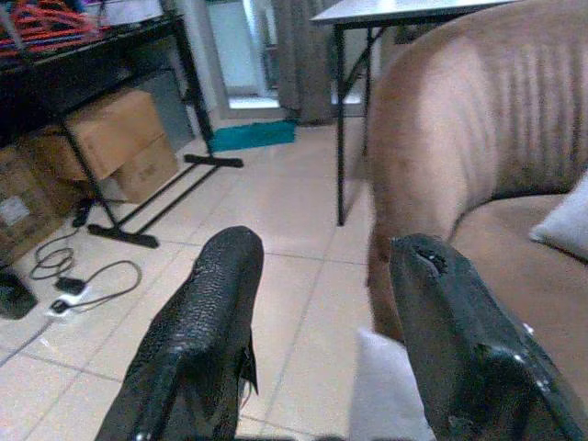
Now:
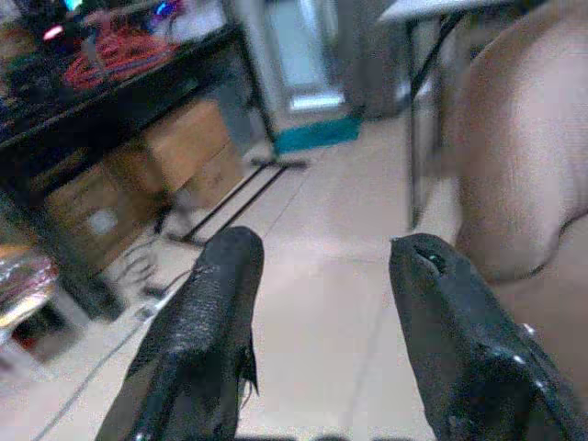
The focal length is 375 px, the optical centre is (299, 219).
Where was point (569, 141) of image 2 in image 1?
[465, 144]
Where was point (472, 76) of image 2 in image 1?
[387, 79]
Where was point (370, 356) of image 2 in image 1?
[292, 347]
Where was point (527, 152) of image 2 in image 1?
[428, 149]
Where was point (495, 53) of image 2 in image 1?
[407, 61]
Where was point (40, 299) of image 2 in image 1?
out of view
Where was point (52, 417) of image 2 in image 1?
out of view
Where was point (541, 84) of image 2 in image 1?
[443, 91]
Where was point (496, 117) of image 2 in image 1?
[404, 115]
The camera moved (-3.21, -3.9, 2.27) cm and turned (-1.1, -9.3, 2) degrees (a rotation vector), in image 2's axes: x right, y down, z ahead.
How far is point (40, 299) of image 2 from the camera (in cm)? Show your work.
Same point in image 1: out of view, so can't triangulate
Depth by eye ≈ 109.5 cm
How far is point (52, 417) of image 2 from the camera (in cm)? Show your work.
Same point in image 1: out of view, so can't triangulate
Depth by eye ≈ 106.2 cm
